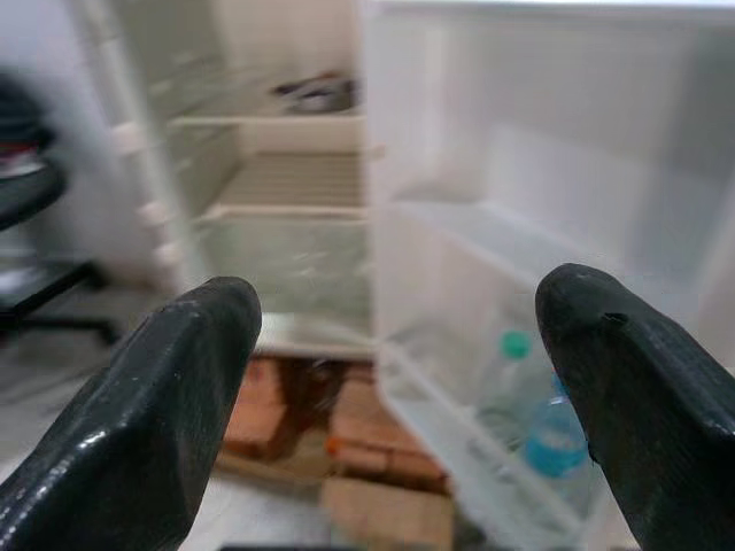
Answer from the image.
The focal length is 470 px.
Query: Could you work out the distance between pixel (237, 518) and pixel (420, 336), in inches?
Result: Between pixel (237, 518) and pixel (420, 336), the distance is 20.6 inches.
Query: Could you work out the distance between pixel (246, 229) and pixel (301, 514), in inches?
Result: Between pixel (246, 229) and pixel (301, 514), the distance is 21.5 inches.
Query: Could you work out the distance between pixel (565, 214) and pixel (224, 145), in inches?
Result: Between pixel (565, 214) and pixel (224, 145), the distance is 28.4 inches.
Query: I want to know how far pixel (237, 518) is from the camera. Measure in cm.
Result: The camera sees pixel (237, 518) at a depth of 87.5 centimetres.
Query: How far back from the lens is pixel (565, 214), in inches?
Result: Relative to the camera, pixel (565, 214) sits at a depth of 17.0 inches.
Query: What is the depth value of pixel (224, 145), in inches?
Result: Along the camera's viewing axis, pixel (224, 145) is 36.9 inches out.
